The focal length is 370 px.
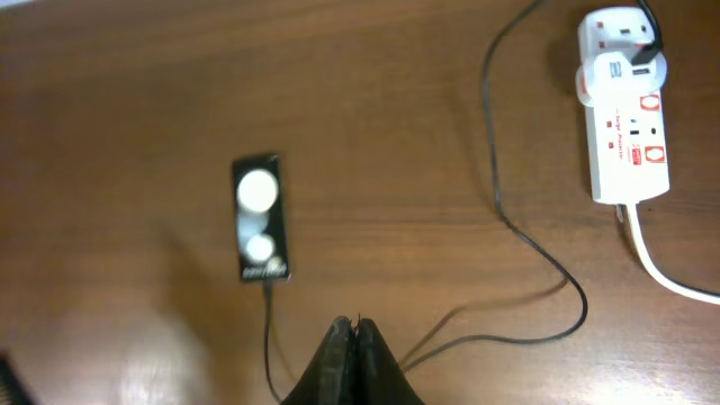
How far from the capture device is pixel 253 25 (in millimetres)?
514

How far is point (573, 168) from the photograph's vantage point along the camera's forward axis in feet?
1.335

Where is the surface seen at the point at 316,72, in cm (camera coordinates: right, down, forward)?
(-5.3, -17.2, 48.5)

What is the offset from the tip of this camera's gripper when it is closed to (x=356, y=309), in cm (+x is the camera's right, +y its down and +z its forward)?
(-0.1, 9.8, 35.2)

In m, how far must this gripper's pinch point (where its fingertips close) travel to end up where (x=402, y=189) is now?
0.360

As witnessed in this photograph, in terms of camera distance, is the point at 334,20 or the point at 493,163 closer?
the point at 493,163

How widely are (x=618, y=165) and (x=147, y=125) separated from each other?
607 millimetres

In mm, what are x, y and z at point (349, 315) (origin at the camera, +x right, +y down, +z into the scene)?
(-9, 140, 448)

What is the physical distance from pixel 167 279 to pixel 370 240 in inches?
11.64

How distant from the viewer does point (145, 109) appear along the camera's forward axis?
0.542m

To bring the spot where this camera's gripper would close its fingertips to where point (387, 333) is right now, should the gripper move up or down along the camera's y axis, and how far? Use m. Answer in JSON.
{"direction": "down", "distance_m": 0.123}

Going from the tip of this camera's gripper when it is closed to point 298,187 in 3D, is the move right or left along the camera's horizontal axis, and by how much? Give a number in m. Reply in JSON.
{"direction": "left", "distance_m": 0.075}

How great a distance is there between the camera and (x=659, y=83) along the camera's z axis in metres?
0.349

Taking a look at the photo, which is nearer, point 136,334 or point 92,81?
point 136,334

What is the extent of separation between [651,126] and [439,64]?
235 millimetres

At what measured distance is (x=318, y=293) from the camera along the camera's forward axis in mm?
459

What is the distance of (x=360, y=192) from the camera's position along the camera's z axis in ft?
1.502

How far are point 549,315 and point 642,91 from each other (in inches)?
9.75

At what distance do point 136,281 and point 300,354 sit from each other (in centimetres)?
26.5

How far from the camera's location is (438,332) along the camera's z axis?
0.424 meters

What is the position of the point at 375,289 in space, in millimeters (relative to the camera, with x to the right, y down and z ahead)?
(22, 107, 444)

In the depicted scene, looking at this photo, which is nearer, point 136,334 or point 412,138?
point 412,138

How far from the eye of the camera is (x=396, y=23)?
1.533 feet

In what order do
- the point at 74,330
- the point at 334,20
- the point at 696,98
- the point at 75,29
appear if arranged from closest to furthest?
1. the point at 696,98
2. the point at 334,20
3. the point at 74,330
4. the point at 75,29

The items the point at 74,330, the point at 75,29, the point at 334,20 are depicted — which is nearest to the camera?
the point at 334,20

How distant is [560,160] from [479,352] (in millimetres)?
236

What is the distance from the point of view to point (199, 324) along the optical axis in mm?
492
